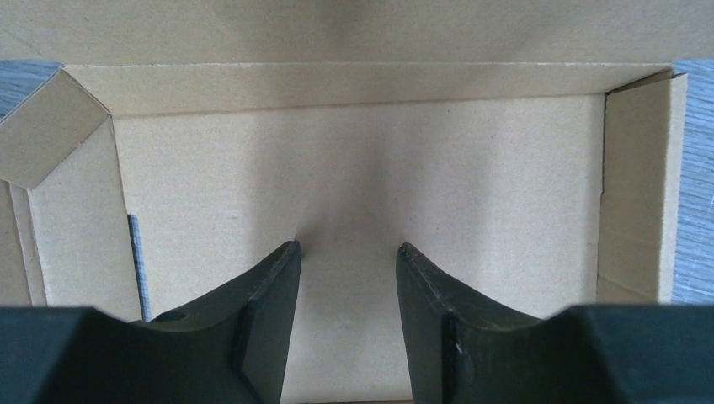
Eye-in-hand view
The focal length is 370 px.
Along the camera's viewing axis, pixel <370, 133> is 14.3 centimeters out.
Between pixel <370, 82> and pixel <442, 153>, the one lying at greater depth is pixel <442, 153>.
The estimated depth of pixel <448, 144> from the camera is 14.4 centimeters.
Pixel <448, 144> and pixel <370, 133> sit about 3.1 centimeters from each other.
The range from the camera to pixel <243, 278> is 10.2 centimeters.
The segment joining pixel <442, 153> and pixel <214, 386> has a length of 11.5 centimeters.
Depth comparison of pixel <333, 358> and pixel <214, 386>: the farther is pixel <333, 358>.
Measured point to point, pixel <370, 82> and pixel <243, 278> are 7.3 centimeters apart.
